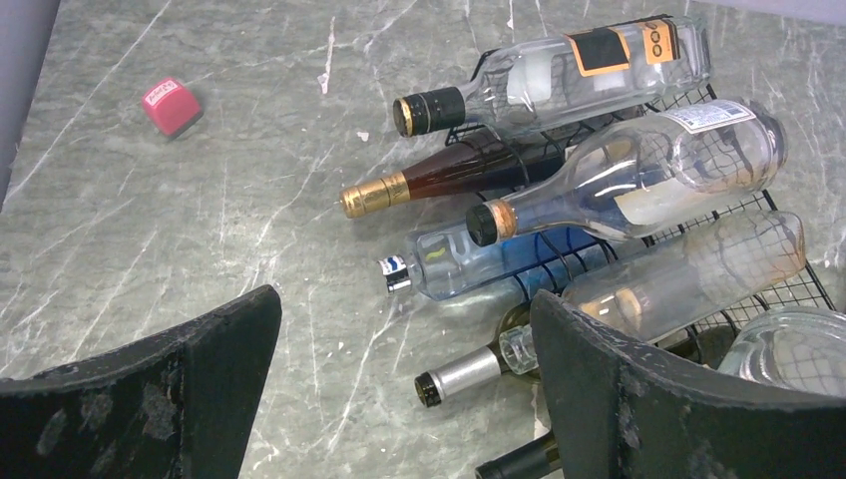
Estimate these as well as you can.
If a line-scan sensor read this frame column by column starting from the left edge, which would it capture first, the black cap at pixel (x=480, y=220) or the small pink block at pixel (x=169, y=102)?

the small pink block

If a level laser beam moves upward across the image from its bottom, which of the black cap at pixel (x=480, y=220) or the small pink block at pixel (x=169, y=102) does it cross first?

the black cap

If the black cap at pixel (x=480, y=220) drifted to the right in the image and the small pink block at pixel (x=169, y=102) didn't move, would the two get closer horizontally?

no

